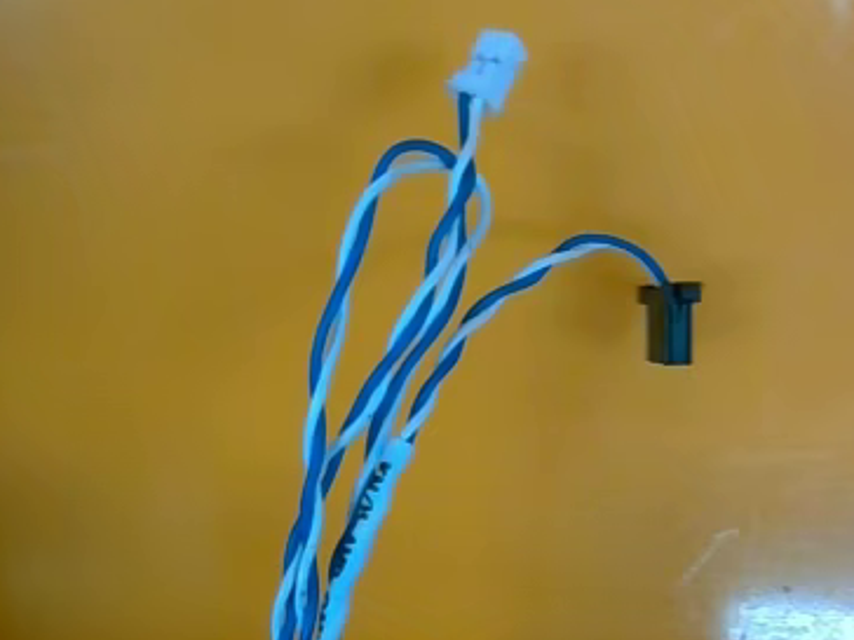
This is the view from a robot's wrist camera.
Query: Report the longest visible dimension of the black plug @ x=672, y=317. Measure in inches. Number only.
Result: 0.4
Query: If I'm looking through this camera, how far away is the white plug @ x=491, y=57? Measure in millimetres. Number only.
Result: 117
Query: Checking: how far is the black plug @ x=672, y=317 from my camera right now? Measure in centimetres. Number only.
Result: 12.3
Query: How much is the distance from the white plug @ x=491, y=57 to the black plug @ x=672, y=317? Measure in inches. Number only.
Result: 1.6
